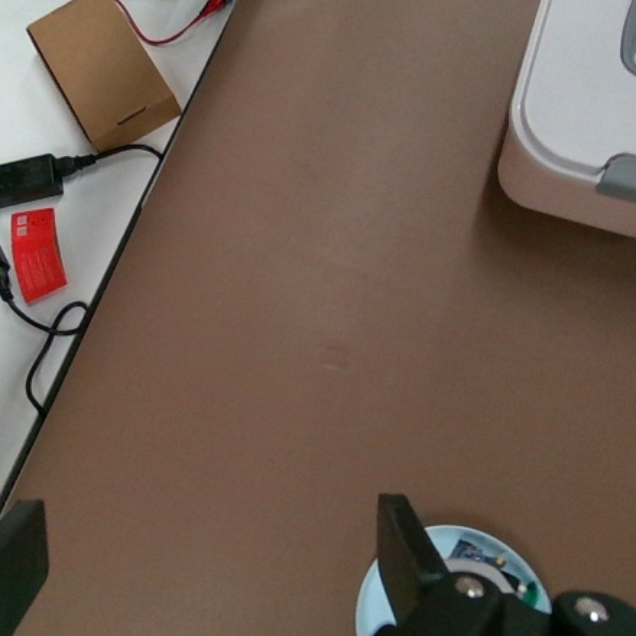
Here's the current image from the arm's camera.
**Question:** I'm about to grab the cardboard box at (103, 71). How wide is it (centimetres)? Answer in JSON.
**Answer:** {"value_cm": 10.9}

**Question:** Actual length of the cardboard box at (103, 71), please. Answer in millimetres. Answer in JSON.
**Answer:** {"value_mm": 179}

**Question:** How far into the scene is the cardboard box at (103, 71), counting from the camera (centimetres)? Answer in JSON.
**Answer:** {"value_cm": 64.4}

